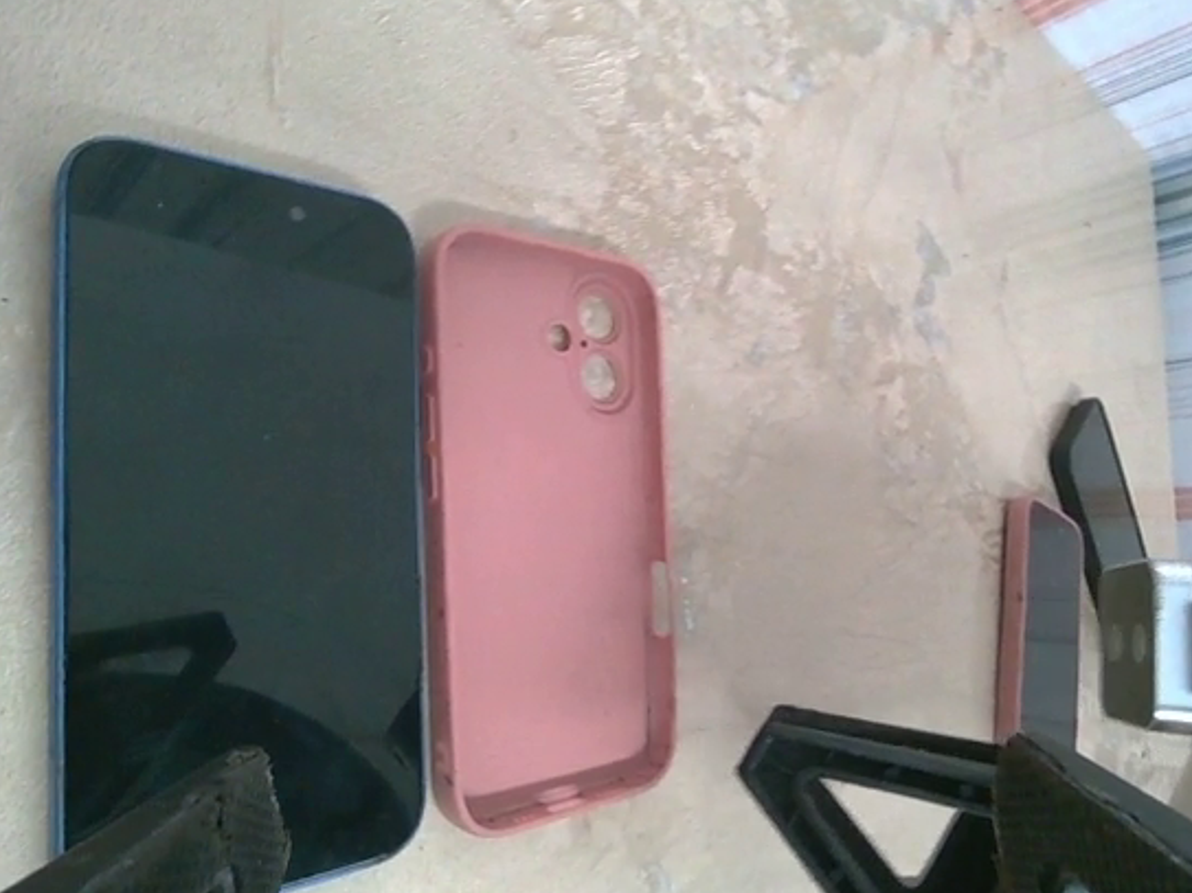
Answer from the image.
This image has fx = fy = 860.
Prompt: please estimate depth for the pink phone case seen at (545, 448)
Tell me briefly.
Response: Close to 9.2 inches.

